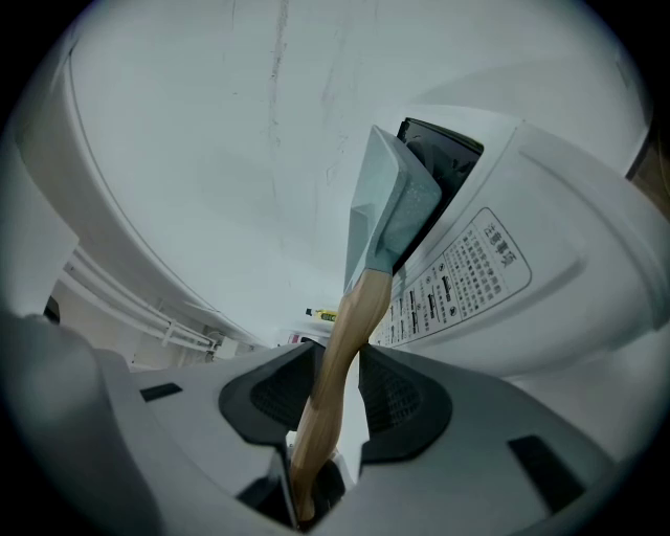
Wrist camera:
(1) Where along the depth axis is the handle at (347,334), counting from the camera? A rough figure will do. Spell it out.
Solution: Four inches
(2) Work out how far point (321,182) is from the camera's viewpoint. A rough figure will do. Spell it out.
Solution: Twelve inches
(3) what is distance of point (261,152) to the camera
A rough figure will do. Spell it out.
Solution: Eleven inches
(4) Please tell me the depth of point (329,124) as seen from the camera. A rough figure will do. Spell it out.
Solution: Nine inches
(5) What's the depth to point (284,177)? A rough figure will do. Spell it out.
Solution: Twelve inches
